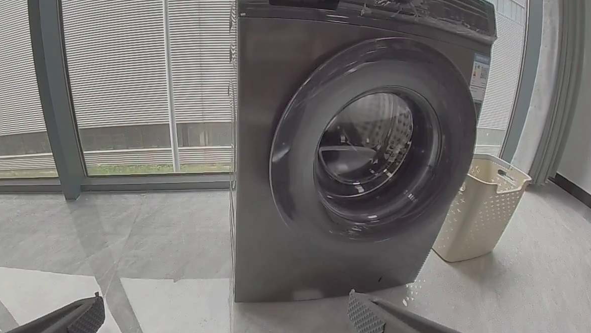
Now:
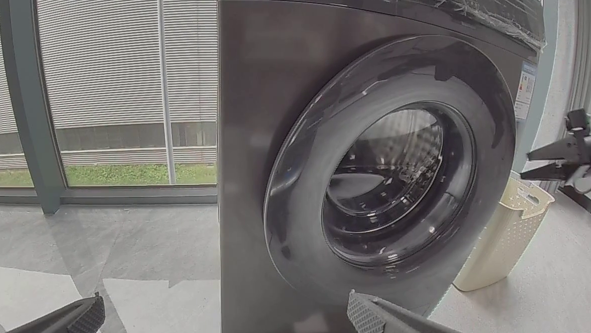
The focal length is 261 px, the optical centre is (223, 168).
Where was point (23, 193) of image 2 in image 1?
[45, 182]
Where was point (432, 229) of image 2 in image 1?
[410, 196]
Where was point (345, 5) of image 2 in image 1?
[323, 20]
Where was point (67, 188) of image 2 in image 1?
[87, 176]
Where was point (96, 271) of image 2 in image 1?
[119, 246]
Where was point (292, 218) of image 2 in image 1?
[291, 171]
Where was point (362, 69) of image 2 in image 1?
[337, 63]
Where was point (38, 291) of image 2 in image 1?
[67, 263]
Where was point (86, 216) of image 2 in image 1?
[106, 200]
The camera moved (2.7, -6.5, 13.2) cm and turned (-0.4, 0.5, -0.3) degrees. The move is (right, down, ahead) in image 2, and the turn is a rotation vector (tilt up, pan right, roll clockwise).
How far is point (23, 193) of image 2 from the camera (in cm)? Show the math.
In image 1: (45, 182)
Lens distortion: too large to triangulate
Depth by eye ≈ 115.1 cm
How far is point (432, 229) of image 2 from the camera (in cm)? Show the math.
In image 1: (410, 196)
Lens distortion: too large to triangulate
Depth by eye ≈ 41.4 cm
